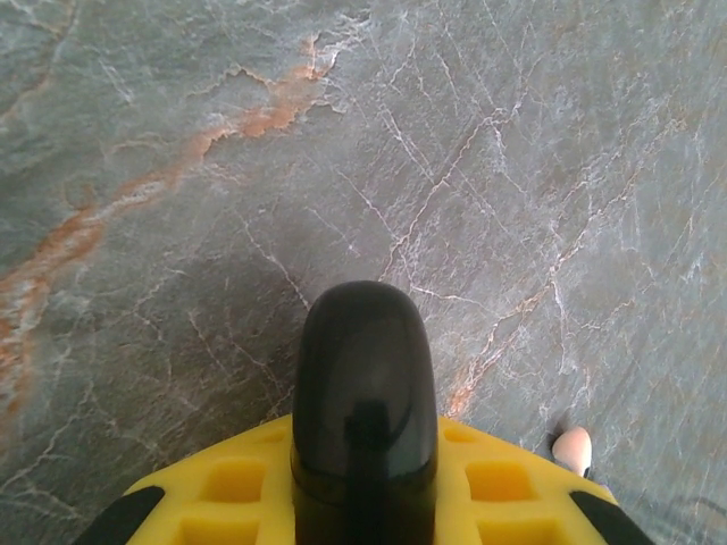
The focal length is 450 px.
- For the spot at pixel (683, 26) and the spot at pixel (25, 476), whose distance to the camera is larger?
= spot at pixel (683, 26)
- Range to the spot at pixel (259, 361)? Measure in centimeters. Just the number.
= 9.5
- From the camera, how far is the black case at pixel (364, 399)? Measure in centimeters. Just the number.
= 5.7
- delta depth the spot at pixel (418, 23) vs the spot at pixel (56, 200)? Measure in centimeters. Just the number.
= 4.0
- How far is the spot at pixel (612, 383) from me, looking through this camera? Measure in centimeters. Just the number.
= 20.7
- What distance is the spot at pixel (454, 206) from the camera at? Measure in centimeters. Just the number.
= 12.6
